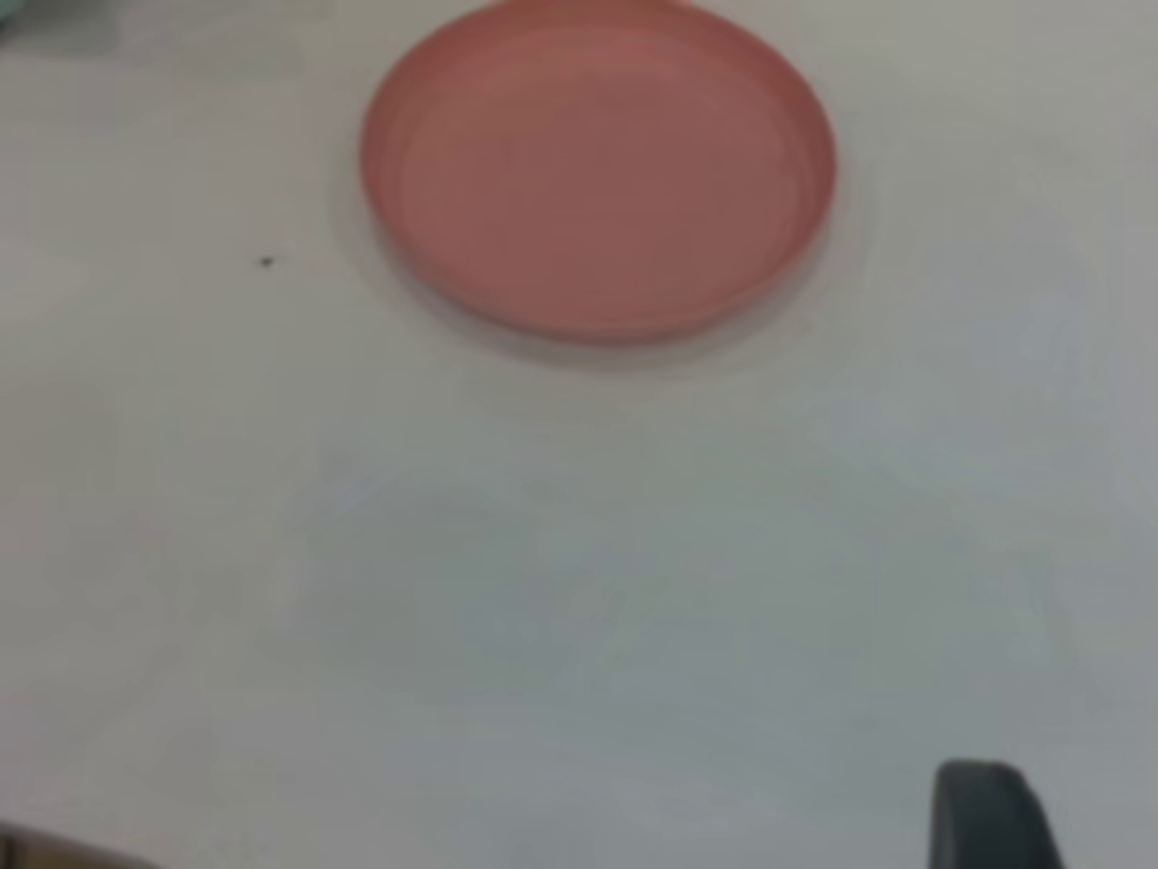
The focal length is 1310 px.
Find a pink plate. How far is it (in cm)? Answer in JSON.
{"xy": [599, 167], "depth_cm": 57.7}
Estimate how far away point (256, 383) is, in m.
0.51
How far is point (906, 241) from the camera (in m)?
0.57
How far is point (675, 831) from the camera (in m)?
0.43
